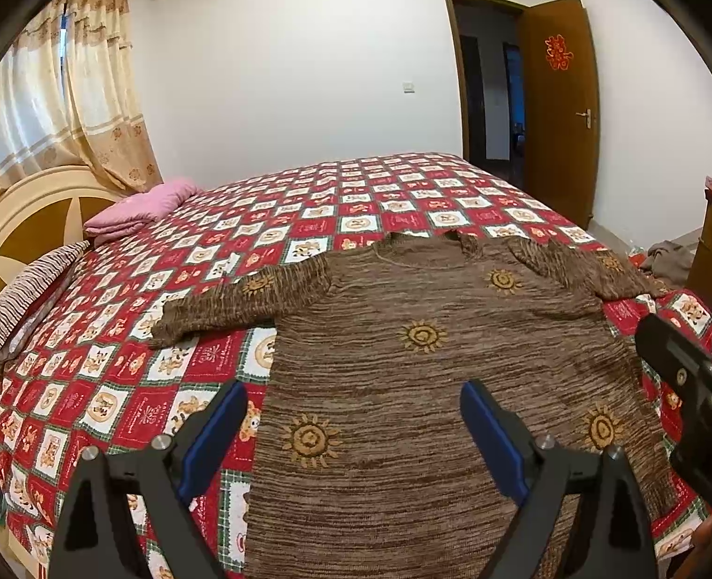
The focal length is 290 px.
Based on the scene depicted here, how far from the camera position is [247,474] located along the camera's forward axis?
185 mm

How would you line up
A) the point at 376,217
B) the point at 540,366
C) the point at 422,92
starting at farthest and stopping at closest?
the point at 422,92
the point at 376,217
the point at 540,366

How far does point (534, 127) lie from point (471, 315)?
272.4cm

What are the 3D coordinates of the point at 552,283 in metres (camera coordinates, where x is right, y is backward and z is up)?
(0.251, -0.304, 0.012)

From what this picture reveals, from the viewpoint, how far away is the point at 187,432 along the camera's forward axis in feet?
0.216

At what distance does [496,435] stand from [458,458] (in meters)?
0.132

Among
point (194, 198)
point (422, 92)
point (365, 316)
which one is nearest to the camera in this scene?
point (365, 316)

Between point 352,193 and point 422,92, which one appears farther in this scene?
point 422,92

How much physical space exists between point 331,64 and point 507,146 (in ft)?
9.394

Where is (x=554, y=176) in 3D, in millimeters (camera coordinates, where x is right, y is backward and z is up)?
(1721, -1918, 1008)

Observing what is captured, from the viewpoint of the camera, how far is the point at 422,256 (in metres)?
0.409

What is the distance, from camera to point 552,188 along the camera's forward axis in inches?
78.32

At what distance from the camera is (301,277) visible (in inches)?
15.62

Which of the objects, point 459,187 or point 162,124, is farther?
point 162,124

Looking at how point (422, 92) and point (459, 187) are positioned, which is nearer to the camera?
point (459, 187)

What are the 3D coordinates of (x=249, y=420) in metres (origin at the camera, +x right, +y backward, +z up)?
(-0.095, -0.225, -0.116)

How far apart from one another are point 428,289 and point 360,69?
2049 millimetres

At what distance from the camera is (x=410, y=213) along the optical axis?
562 mm

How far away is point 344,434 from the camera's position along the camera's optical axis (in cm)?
20.7

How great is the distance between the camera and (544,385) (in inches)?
8.12

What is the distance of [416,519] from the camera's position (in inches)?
5.74

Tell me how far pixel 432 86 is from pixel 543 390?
2254mm

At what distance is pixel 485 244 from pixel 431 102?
196.2cm
